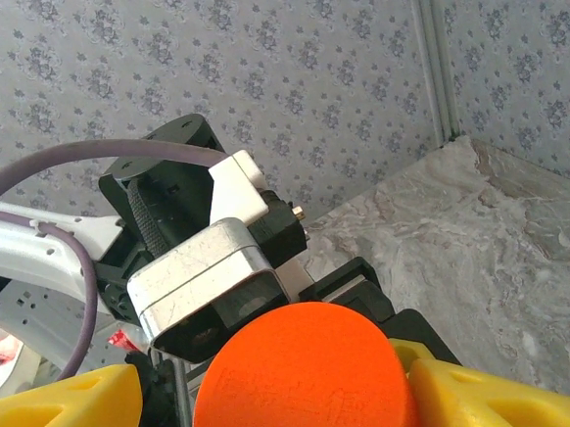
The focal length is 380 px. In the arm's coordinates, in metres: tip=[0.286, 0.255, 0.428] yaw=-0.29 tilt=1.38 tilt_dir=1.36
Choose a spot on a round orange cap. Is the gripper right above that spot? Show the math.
Round orange cap: pixel (303, 392)
Where the gripper would land: (274, 380)
Error right in the image: about 0.009 m
Error up in the image: about -0.009 m
Image right, in the arm's axes = (cos(yaw), sin(yaw)) = (cos(-0.29), sin(-0.29)) = (0.958, -0.286)
Image up, in the arm's axes = (-sin(yaw), cos(yaw)) = (0.286, 0.958)
Move = error right * image right + error up * image up = 0.009 * (0.958, -0.286) + (-0.009) * (0.286, 0.958) = (0.006, -0.011) m
Goal = tip + move = (0.286, 0.255) + (0.006, -0.011) = (0.292, 0.244) m
Length of the move = sqrt(0.006^2 + (-0.011)^2) = 0.013 m
Lined up (within 0.02 m)? 0.013 < 0.02, so yes
